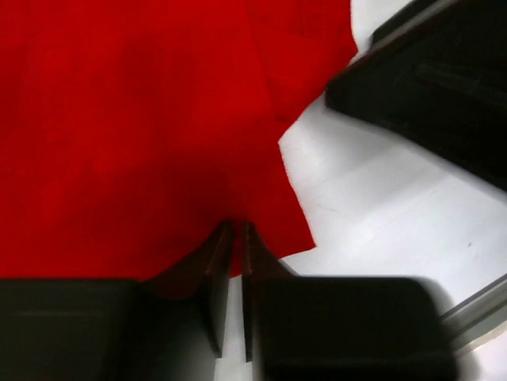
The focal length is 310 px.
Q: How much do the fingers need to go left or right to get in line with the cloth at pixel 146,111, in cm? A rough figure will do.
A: Left 4cm
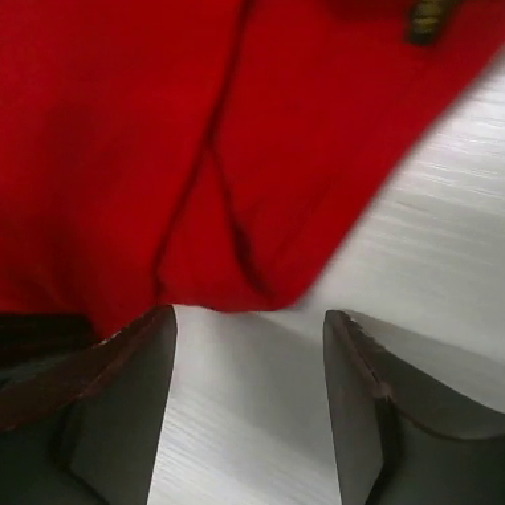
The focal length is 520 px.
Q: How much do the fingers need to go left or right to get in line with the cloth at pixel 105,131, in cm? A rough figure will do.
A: Left 5cm
